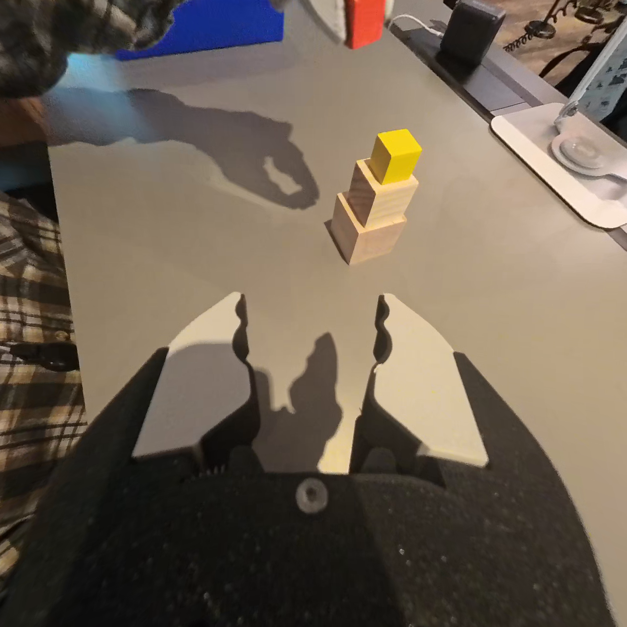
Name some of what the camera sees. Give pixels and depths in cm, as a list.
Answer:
- large wooden cube [368, 237]: 24.8 cm

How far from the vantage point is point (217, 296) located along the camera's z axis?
258mm

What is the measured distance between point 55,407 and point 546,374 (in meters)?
0.462

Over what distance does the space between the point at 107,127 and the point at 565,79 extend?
7.351 ft

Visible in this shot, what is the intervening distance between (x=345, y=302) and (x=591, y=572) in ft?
0.745

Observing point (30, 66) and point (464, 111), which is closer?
point (30, 66)

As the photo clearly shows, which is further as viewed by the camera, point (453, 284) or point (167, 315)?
point (453, 284)

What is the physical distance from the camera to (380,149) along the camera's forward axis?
0.636ft

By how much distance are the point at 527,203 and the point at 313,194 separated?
0.893 feet

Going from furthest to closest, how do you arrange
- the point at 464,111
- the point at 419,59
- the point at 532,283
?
the point at 419,59, the point at 464,111, the point at 532,283

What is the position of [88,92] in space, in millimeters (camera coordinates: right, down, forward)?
(-315, -309, 368)

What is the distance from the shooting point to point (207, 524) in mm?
45

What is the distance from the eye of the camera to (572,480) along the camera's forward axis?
21.1 centimetres

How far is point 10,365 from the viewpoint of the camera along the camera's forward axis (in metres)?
0.224

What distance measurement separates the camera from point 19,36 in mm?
219

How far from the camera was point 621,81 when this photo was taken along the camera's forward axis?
104.7 centimetres

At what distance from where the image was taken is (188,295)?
0.256 m

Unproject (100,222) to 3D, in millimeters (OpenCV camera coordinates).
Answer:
(-230, -98, 284)
